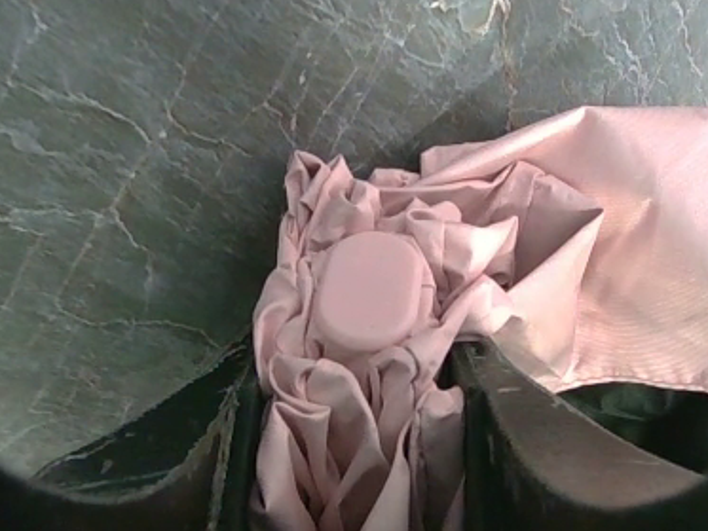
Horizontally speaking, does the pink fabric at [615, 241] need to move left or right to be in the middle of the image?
Left.
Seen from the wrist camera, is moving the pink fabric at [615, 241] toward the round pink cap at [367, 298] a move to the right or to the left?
Left.
